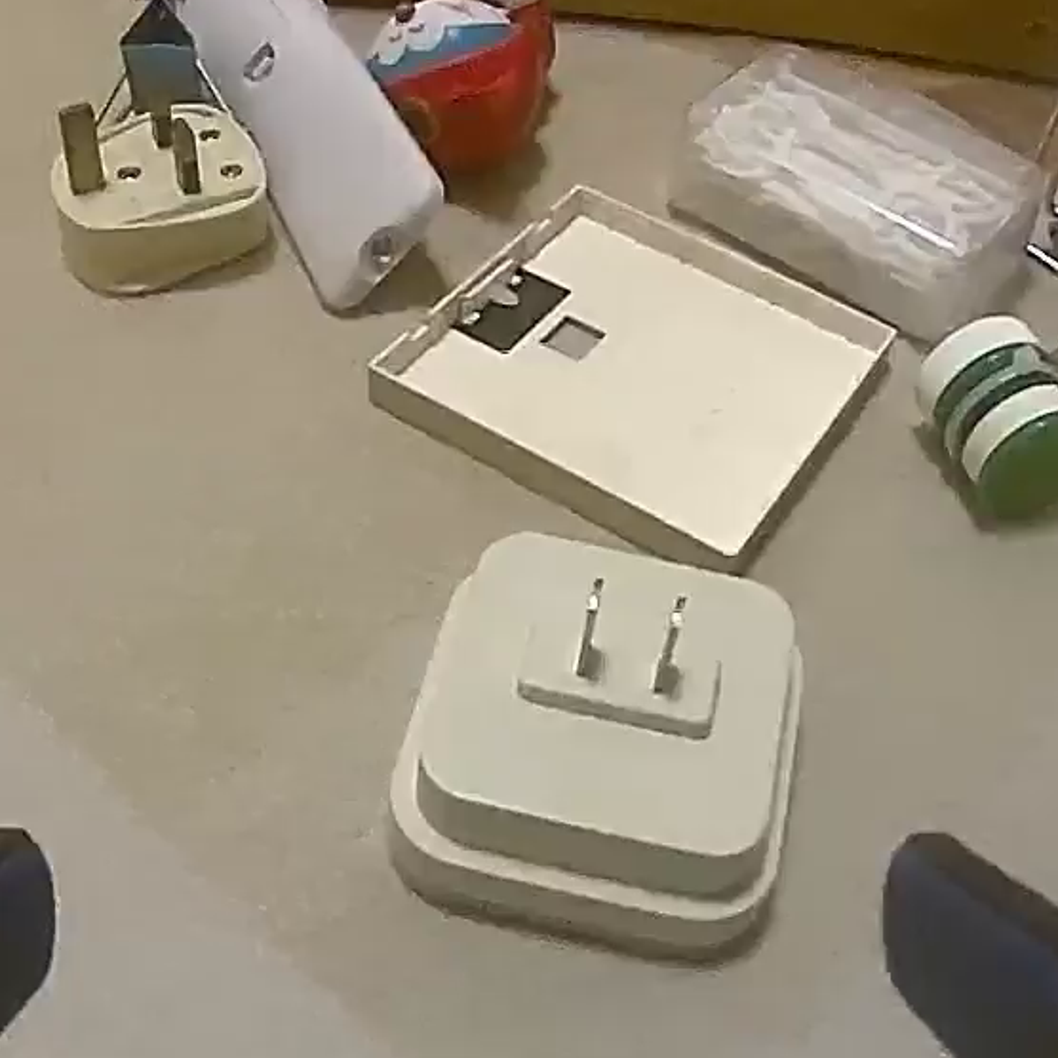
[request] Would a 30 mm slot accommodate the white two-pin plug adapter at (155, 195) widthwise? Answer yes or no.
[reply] no
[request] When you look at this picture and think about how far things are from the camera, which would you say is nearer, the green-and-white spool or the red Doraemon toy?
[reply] That would be the green-and-white spool.
